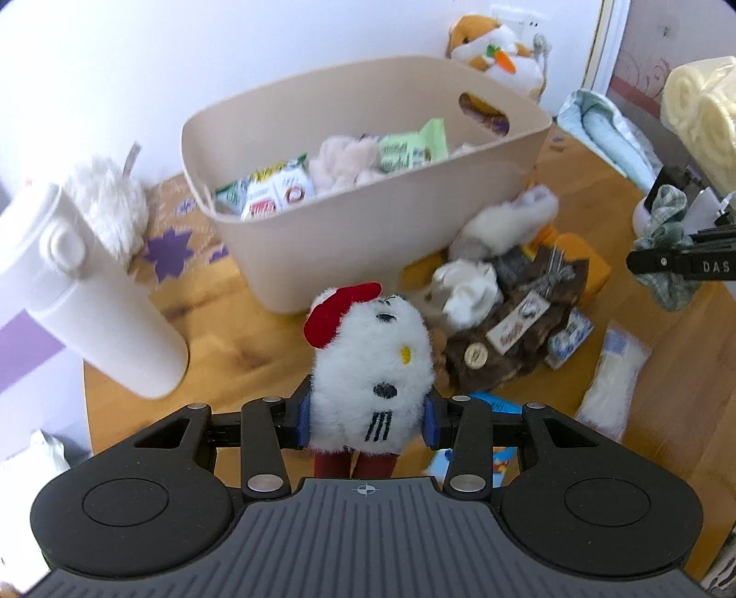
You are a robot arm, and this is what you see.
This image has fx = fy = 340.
nearer the camera, the spot at pixel (652,419) or the spot at pixel (163,144):
The spot at pixel (652,419).
the spot at pixel (471,172) z distance from camera:
22.1 cm.
range the spot at pixel (220,115) to the spot at pixel (163,144):
15.1 cm.
the spot at pixel (491,230) distance from the spot at pixel (501,298):
5.4 cm.
measured depth of the spot at pixel (501,298):
24.2 cm.
the spot at pixel (332,314) or the spot at pixel (491,230) farther away:
The spot at pixel (491,230).
the spot at pixel (220,115) distance from lens:
26.8 cm.
